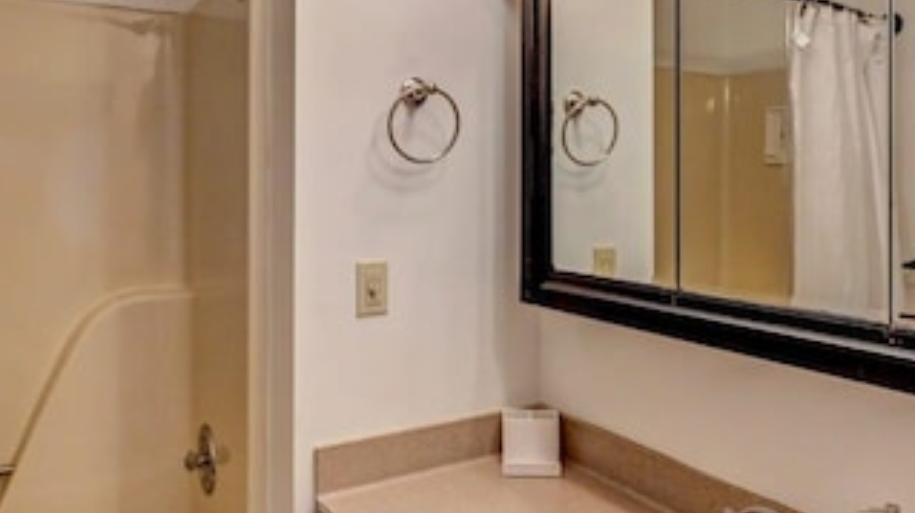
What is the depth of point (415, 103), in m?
1.451
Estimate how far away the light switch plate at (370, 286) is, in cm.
141.8
